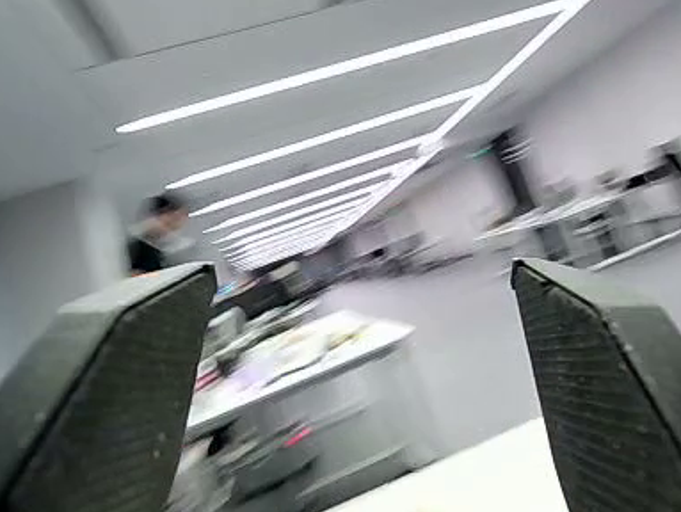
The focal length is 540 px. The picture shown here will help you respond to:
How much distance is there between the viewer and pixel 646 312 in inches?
2.74

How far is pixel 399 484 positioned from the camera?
79.3cm

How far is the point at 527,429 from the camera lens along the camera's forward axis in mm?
808

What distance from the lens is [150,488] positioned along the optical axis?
3.11 inches

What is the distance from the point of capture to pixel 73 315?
2.86 inches

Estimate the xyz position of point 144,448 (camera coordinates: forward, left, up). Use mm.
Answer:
(77, 27, -27)

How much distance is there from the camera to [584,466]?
0.250ft

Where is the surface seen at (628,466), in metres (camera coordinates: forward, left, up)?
(0.064, -0.034, -0.025)

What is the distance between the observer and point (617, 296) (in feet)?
0.24

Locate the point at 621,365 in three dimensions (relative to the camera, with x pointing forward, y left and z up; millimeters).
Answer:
(64, -34, -13)

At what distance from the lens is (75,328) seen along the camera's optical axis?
7.0cm

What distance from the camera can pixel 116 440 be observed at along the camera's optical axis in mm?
70
